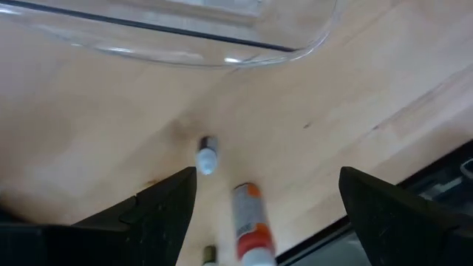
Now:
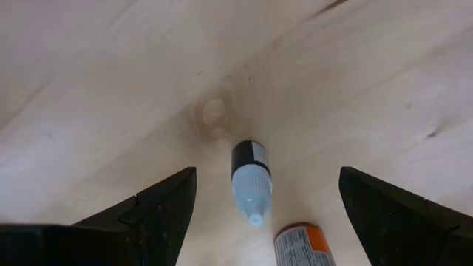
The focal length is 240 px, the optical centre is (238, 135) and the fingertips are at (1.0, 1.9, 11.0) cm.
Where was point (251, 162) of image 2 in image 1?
[206, 147]
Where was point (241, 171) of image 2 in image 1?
[201, 151]
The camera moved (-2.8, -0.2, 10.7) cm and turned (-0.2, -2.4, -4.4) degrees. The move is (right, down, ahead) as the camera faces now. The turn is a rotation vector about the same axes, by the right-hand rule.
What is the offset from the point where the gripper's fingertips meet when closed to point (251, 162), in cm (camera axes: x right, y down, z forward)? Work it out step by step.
Same point in image 1: (206, 147)
Lens distortion: small
Without the rotation = (206, 147) rotated by (0.2, 2.4, 4.4) degrees = (215, 144)
Parallax in x = 215 − 251 = -36 px
Pixels from centre = 215 − 238 = -23 px
Depth = (focal length × move right − pixels from centre × move ahead) ÷ parallax = (240 × (-2.8) − (-23) × 10.7) ÷ (-36) = (-672 − (-246.1)) ÷ (-36) = -425.9 ÷ (-36) = 11.8 cm
Right of the camera = (x − centre x) × depth ÷ focal length = (251 − 238) × 11.8 ÷ 240 = 0.6 cm
Down from the camera = (y − centre y) × depth ÷ focal length = (162 − 135) × 11.8 ÷ 240 = 1.3 cm
Offset = (right, down, depth) − fingertips = (0.6, 1.3, 11.8) − (1.0, 1.9, 11.0) = (-0.4, -0.6, 0.8) cm
Would closing now pinch that exact spot? maybe
